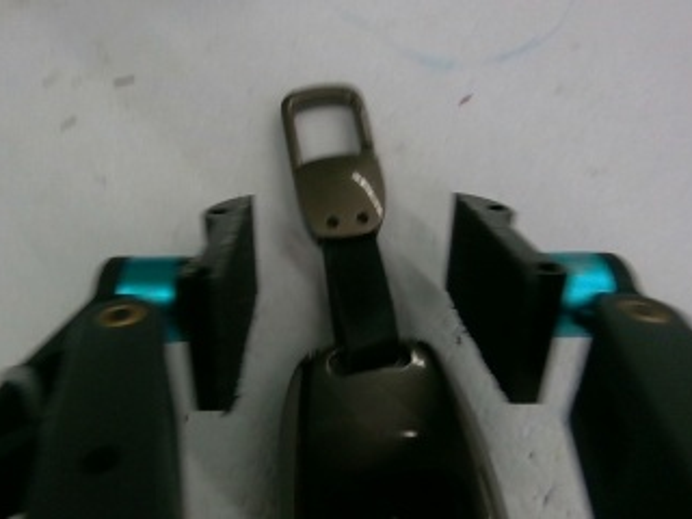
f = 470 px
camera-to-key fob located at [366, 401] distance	8.5 centimeters
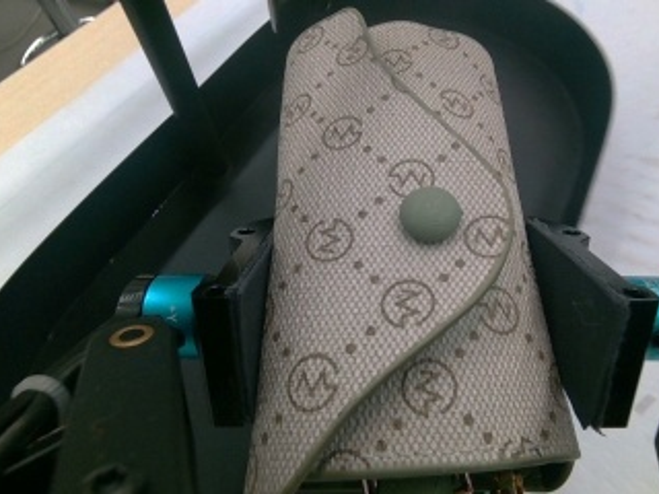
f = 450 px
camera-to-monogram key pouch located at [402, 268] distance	7.6 centimeters
